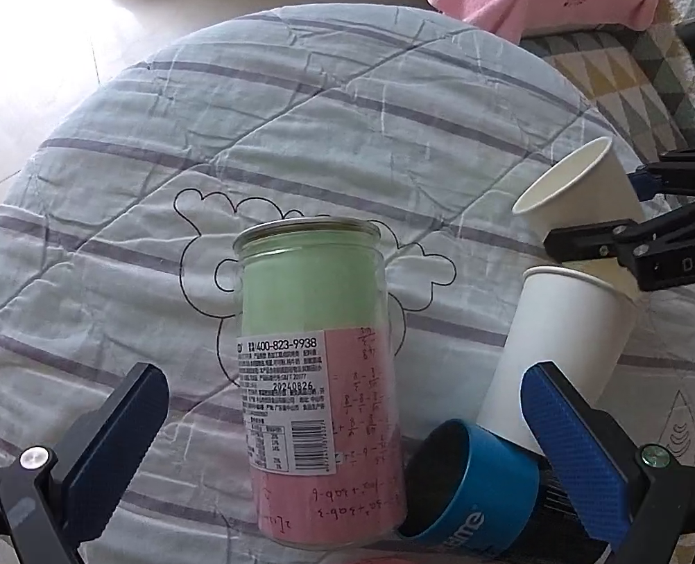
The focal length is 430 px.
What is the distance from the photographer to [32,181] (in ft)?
0.672

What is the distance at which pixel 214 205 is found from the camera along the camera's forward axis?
22.0 centimetres

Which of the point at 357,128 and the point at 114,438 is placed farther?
the point at 357,128

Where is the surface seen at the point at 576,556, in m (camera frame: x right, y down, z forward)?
(0.114, 0.141, 0.159)

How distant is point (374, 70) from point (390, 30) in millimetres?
42

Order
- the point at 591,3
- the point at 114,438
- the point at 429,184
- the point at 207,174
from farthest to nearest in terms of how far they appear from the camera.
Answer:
the point at 591,3 > the point at 429,184 > the point at 207,174 > the point at 114,438

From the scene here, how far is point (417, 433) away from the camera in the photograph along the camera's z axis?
21.7 cm

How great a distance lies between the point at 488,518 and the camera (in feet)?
0.507

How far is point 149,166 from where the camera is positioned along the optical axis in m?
0.217

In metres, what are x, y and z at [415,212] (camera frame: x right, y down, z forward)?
(0.039, -0.039, 0.239)

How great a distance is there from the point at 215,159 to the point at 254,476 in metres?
0.166

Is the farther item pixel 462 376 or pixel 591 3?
pixel 591 3

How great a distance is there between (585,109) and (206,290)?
12.09 inches

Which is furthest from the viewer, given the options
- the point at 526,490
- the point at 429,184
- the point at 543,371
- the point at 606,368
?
the point at 429,184

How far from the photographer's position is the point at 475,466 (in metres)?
0.161

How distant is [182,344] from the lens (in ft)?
0.669

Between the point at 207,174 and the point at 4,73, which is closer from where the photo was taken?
the point at 207,174

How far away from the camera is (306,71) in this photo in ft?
0.802

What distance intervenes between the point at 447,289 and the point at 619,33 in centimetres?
109.6

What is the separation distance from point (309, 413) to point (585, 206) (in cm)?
16.9

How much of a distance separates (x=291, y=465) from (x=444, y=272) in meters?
0.137

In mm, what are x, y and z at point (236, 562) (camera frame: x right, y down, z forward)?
(-57, 150, 186)

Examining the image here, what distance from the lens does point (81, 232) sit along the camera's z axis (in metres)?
0.204
